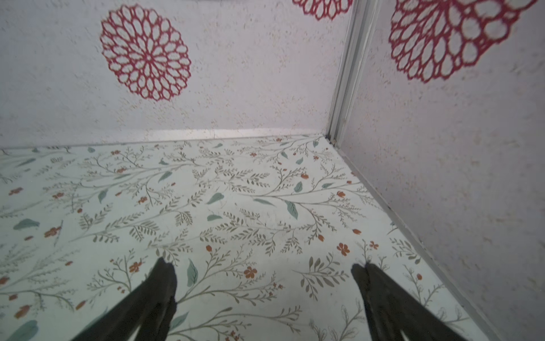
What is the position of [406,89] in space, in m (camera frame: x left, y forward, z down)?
(-0.242, 0.341, -0.127)

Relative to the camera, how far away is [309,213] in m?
0.304

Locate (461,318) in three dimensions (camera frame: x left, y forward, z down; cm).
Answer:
(-20.1, 20.0, 15.0)

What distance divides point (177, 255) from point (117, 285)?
0.207ft

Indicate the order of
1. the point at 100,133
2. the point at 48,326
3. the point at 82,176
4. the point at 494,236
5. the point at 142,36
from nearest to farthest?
the point at 48,326 → the point at 494,236 → the point at 82,176 → the point at 142,36 → the point at 100,133

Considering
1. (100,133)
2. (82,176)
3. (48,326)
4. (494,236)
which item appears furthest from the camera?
(100,133)

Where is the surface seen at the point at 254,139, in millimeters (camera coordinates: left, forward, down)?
(41, 483, -61)

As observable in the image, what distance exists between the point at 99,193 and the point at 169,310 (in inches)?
13.09

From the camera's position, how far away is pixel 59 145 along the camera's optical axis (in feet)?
1.512

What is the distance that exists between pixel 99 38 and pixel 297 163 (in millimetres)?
462

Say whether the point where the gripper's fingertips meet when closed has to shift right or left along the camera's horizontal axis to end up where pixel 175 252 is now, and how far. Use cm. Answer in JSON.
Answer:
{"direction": "left", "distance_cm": 12.1}

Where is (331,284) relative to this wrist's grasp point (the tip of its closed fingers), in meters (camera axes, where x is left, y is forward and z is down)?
(-0.072, 0.129, 0.079)

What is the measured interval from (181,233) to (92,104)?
396mm

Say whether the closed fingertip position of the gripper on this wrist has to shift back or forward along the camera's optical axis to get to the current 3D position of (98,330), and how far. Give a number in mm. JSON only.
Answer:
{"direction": "back", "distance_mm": 36}

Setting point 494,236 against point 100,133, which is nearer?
point 494,236

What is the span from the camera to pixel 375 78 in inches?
16.14

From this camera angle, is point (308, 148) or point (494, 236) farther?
point (308, 148)

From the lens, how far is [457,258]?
0.892ft

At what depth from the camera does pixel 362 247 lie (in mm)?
261

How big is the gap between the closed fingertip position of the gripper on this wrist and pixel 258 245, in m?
0.172

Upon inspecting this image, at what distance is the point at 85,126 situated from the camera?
1.499 ft

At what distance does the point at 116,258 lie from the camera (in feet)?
0.774

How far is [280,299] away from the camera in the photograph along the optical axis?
0.684ft

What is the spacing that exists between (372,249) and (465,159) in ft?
0.559

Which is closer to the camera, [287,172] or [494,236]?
[494,236]

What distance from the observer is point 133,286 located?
0.212 m

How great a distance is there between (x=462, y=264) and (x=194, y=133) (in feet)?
1.878
